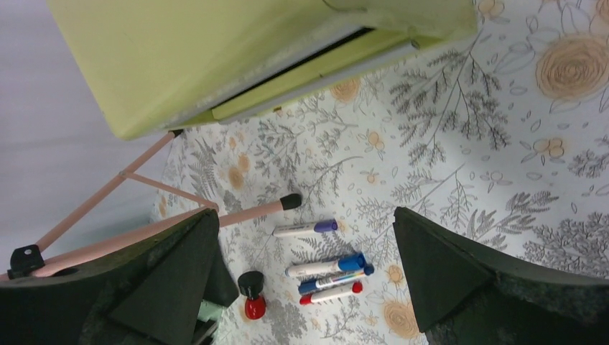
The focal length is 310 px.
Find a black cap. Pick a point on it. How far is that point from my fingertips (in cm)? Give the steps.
Where the fingertips would meet: at (305, 214), depth ≈ 14.9 cm
Black cap: at (250, 280), depth ≈ 50.4 cm
Ahead = object depth - fingertip depth = 50.4 - 14.9 = 35.5 cm
Right of the fingertips ≈ -9.2 cm
Down from the fingertips ≈ 15.2 cm
Straight-line distance = √(ahead² + right² + down²) = √(35.5² + (-9.2)² + 15.2²) = 39.7 cm
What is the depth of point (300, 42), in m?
0.139
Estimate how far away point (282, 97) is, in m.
0.283
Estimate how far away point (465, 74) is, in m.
0.239
